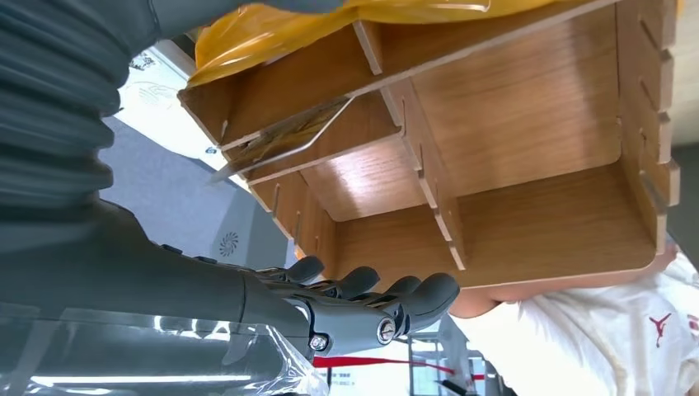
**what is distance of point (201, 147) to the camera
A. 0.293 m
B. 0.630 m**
A

